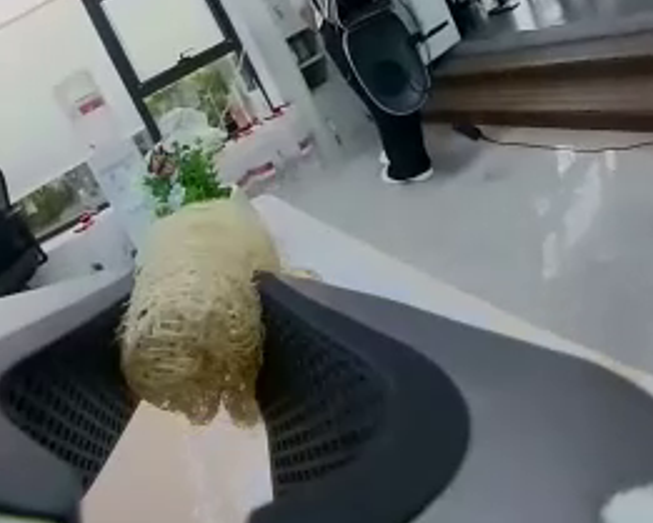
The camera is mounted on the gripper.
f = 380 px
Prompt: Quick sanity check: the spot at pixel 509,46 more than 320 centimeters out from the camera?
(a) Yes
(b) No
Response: (b) No

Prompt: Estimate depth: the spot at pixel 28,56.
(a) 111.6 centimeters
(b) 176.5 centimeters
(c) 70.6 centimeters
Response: (b) 176.5 centimeters

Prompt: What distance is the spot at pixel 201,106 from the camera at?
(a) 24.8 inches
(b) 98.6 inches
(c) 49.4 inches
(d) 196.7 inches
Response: (b) 98.6 inches

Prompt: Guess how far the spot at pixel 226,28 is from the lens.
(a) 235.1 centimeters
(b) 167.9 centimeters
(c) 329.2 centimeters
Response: (a) 235.1 centimeters

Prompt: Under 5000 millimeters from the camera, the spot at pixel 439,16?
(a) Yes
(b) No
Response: (a) Yes

